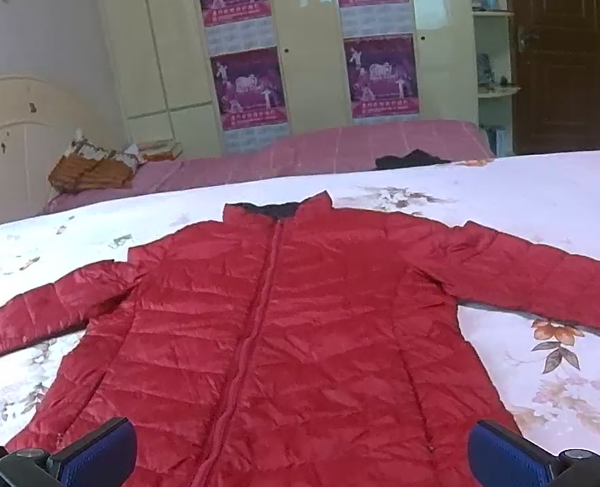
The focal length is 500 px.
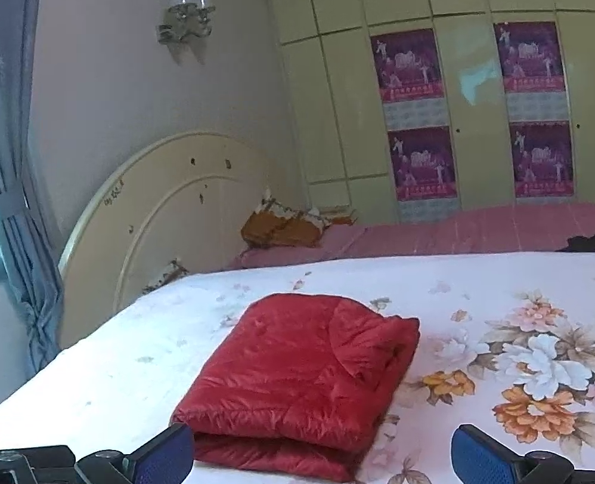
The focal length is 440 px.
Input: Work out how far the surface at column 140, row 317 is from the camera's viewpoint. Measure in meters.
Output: 0.88
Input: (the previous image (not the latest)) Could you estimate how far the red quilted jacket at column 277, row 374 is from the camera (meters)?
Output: 0.48
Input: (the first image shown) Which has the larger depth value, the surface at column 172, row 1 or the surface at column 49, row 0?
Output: surface at column 172, row 1
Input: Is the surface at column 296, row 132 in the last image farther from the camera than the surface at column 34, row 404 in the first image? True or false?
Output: True
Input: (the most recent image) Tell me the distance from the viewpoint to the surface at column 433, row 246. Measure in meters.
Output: 1.79
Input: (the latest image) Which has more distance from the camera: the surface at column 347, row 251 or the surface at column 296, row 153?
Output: surface at column 296, row 153
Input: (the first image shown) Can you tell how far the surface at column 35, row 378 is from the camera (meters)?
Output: 0.54
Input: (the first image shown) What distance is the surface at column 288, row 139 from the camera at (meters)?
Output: 2.35
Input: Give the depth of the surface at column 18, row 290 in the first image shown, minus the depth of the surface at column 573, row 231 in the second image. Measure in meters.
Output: -0.85
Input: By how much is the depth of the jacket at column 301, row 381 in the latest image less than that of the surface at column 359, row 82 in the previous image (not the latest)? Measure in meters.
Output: 2.31
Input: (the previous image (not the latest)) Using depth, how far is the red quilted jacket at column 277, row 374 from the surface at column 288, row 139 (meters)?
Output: 1.97
